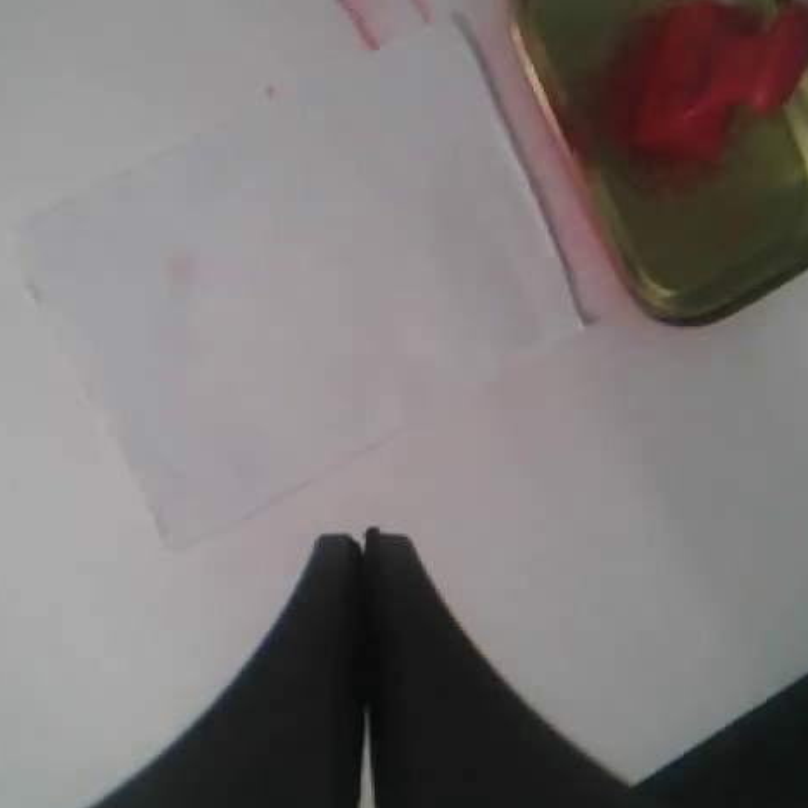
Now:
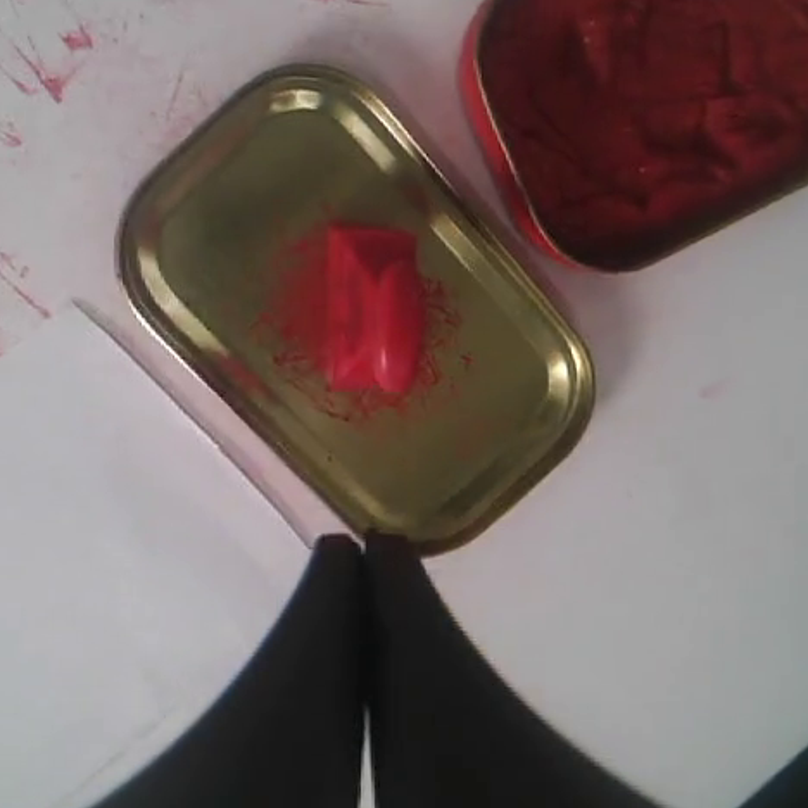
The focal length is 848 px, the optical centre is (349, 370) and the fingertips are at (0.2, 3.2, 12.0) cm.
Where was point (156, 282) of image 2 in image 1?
[533, 13]
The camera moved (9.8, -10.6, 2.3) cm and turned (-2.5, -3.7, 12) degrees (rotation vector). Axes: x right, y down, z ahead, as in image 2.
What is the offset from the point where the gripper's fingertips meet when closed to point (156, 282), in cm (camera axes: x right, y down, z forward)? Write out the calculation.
Match in image 1: (533, 13)
Lens distortion: small
With the camera's turn undone = (533, 13) rotated by (2.5, 3.7, -12) degrees = (510, -74)
Shift in y = -74 - 282 = -356 px
Pixels from centre = -74 - 370 = -444 px
Depth = (focal length * move down - pixels from centre * move ahead) / shift = (848 * (-10.6) - (-444) * 2.3) / (-356) = (-8988.8 - (-1021.2)) / (-356) = -7967.6 / (-356) = 22.4 cm
Right of the camera = (x - centre x) * depth / focal length = (156 - 349) * 22.4 / 848 = -5.1 cm
Down from the camera = (y - centre y) * depth / focal length = (282 - 370) * 22.4 / 848 = -2.3 cm
Offset = (right, down, depth) - fingertips = (-5.1, -2.3, 22.4) - (0.2, 3.2, 12.0) = (-5.3, -5.5, 10.4) cm
Between the fingers? no
